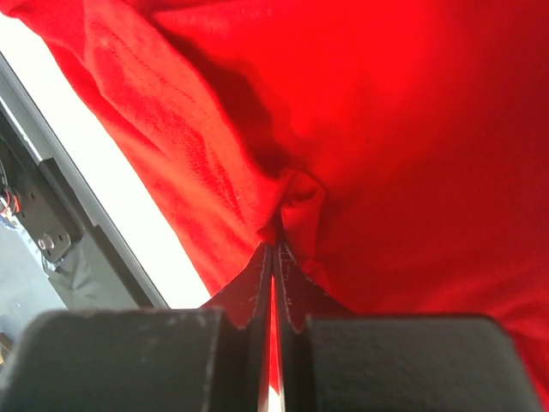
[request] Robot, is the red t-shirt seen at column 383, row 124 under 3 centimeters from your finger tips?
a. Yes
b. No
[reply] b
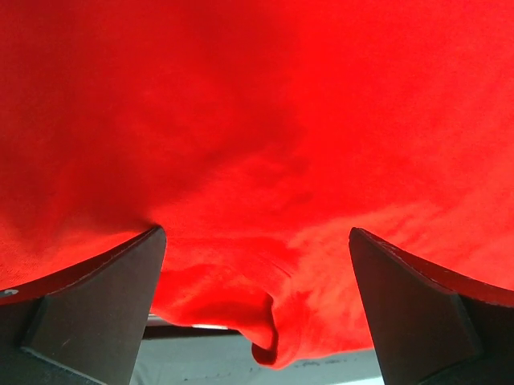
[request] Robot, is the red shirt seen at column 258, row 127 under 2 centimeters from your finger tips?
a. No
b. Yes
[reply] a
